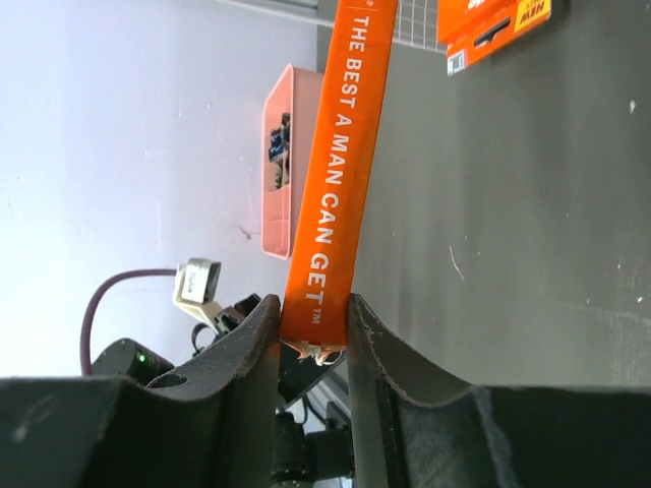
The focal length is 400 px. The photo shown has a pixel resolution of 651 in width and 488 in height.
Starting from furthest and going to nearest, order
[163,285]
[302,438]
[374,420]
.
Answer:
1. [163,285]
2. [302,438]
3. [374,420]

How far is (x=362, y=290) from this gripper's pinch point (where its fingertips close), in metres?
0.411

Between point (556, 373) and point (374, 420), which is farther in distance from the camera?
point (556, 373)

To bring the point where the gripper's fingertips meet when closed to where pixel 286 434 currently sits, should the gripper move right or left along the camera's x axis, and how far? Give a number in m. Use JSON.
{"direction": "left", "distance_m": 0.048}

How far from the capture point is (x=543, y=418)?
0.032m

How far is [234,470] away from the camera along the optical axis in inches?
2.55

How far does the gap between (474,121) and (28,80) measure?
2.434 ft

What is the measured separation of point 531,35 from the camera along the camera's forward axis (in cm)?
28.3

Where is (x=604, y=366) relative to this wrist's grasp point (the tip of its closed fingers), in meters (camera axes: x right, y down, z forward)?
(0.168, 0.050, 0.083)

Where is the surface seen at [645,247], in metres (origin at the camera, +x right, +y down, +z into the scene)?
(0.172, 0.000, 0.212)

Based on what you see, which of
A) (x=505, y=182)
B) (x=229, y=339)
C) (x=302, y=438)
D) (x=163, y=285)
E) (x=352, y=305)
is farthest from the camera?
(x=163, y=285)

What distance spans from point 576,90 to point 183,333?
2.451 feet

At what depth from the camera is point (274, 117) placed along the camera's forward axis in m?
0.782

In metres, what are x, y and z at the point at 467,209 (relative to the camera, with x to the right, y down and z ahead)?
(0.124, -0.033, 0.348)

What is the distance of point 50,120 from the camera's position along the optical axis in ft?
2.266

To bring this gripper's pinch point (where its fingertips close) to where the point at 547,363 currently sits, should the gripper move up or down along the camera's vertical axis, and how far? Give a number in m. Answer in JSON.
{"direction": "down", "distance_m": 0.059}

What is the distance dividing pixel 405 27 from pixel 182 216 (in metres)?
0.565

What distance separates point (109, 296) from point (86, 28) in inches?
19.00

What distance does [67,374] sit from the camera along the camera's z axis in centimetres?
72.2

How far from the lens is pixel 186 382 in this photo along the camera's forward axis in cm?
7.0

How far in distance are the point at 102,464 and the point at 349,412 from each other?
61.6 cm

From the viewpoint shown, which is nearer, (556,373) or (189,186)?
(556,373)

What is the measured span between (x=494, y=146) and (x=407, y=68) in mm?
180

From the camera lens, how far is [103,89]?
2.347 feet

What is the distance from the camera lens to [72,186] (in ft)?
2.323

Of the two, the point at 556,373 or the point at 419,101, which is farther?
the point at 419,101

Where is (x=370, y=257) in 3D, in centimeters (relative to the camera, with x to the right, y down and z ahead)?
(6.0, 1.4, 53.1)
